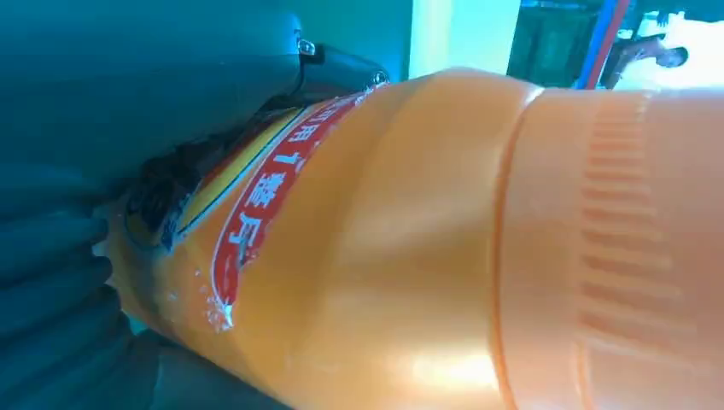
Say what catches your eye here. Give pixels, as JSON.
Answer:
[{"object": "bottle", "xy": [427, 240]}]

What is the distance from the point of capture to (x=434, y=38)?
2.461ft
